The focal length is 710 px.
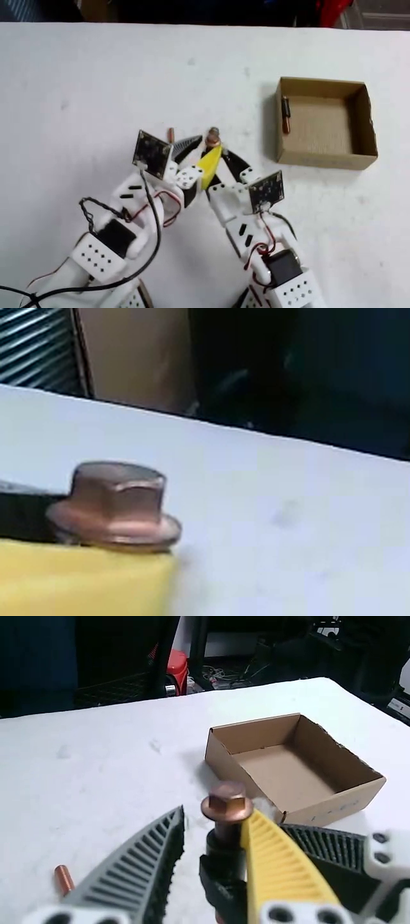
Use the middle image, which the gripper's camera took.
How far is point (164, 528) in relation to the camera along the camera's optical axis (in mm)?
115

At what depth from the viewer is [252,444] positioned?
0.532 meters

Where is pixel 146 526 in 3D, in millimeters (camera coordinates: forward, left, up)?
(114, 9, -10)

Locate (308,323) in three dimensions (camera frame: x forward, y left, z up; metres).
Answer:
(0.601, -0.082, 0.111)

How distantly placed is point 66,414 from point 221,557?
22.9cm

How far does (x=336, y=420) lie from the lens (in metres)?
0.626

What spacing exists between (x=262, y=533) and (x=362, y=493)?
8.5 cm

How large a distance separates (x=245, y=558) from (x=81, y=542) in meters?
0.293

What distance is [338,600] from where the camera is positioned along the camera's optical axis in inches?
14.51

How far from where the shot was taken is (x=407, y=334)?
1.895 feet

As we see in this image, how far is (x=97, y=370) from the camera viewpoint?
174.2 centimetres

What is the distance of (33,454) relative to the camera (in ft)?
1.669

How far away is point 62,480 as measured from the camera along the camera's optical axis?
0.472 metres

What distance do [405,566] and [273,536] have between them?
73mm

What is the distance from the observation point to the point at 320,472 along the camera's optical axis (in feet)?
1.627

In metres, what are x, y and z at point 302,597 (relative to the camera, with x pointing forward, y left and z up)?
(0.370, -0.050, -0.070)
